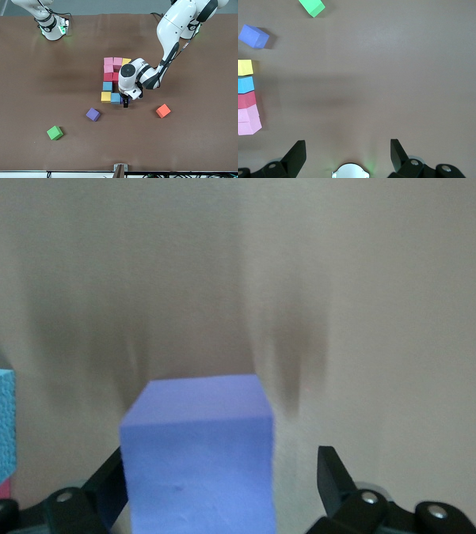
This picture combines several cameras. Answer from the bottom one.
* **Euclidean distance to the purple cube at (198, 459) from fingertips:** 5.5 centimetres
